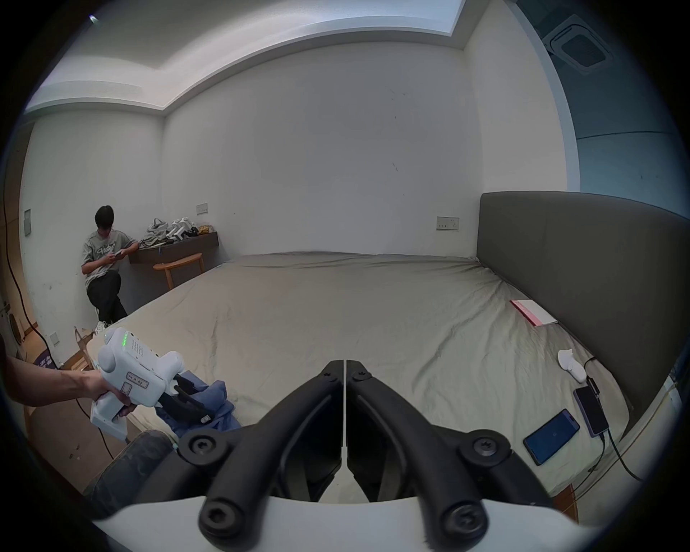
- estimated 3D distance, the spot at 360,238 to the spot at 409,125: 0.92 meters
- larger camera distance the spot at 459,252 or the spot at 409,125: The spot at 459,252
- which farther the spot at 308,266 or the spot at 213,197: The spot at 213,197
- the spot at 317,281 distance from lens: 1.02 meters
